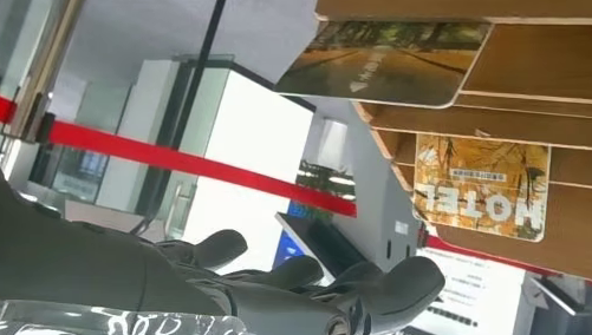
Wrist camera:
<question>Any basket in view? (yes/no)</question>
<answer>no</answer>
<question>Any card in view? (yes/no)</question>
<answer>yes</answer>
